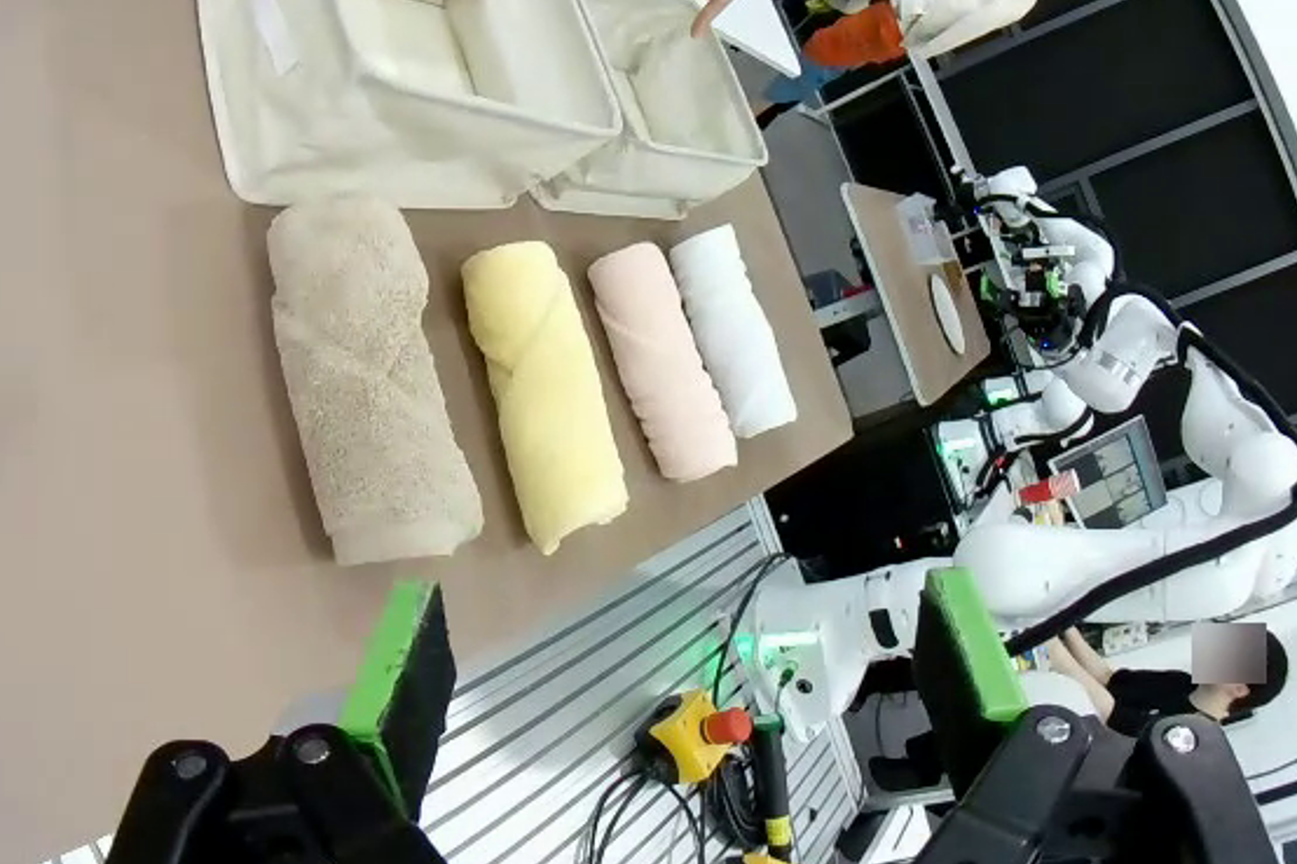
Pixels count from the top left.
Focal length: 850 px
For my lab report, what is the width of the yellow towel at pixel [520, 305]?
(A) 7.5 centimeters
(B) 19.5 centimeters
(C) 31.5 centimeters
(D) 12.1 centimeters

A

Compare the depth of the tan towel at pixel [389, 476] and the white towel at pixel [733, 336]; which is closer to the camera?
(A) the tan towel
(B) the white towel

A

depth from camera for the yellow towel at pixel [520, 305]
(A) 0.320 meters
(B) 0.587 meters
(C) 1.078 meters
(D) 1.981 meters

B

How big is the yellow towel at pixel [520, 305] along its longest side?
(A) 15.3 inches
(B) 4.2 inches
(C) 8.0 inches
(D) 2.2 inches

C

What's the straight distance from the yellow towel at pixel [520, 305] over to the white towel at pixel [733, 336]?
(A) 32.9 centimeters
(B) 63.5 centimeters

A

